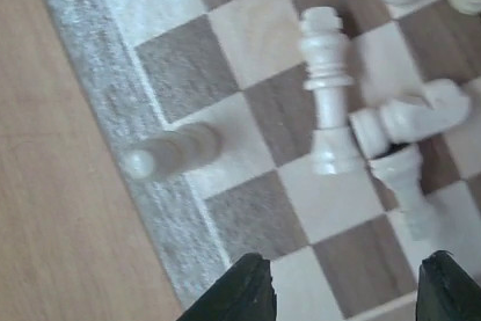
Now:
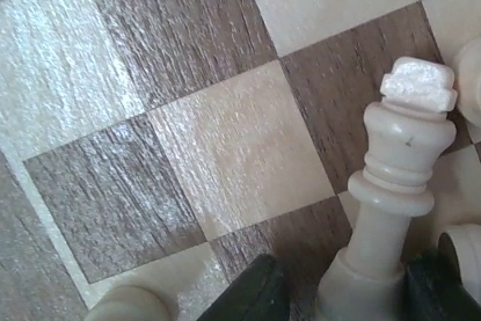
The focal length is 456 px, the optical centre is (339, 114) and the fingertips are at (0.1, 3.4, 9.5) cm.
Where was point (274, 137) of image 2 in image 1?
[278, 22]
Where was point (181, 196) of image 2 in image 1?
[224, 63]
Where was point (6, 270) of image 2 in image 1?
[120, 114]
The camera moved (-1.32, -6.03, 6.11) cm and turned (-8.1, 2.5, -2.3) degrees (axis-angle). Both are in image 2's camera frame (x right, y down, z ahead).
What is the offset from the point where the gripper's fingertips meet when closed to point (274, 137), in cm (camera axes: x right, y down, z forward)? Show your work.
Match in image 1: (278, 22)
Lens distortion: small
Corrected for the turn = (278, 22) rotated by (8.1, -2.5, 2.3) degrees = (260, -51)
Shift in y = -51 - 137 = -188 px
Pixels from centre = -51 - 114 = -165 px
Depth = (focal length * move down - pixels from centre * move ahead) / shift = (456 * (-6.03) - (-165) * 6.11) / (-188) = (-2749.68 - (-1008.15)) / (-188) = -1741.53 / (-188) = 9.3 cm
Right of the camera = (x - centre x) * depth / focal length = (274 - 339) * 9.3 / 456 = -1.3 cm
Down from the camera = (y - centre y) * depth / focal length = (137 - 114) * 9.3 / 456 = 0.5 cm
From the fingertips = (right, down, depth) - fingertips = (-1.3, 0.5, 9.3) - (0.1, 3.4, 9.5) = (-1.4, -2.9, -0.2) cm
Between the fingers? no
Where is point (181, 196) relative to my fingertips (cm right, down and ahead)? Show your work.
Match in image 1: (224, 63)
Lens distortion: small
Corrected for the turn = (224, 63) rotated by (8.1, -2.5, 2.3) degrees = (203, -10)
Shift in y = -10 - 196 = -206 px
Pixels from centre = -10 - 114 = -124 px
Depth = (focal length * move down - pixels from centre * move ahead) / shift = (456 * (-6.03) - (-124) * 6.11) / (-206) = (-2749.68 - (-757.64)) / (-206) = -1992.04 / (-206) = 9.7 cm
Right of the camera = (x - centre x) * depth / focal length = (181 - 339) * 9.7 / 456 = -3.4 cm
Down from the camera = (y - centre y) * depth / focal length = (196 - 114) * 9.7 / 456 = 1.7 cm
From the fingertips = (right, down, depth) - fingertips = (-3.4, 1.7, 9.7) - (0.1, 3.4, 9.5) = (-3.5, -1.7, 0.2) cm
Between the fingers? maybe
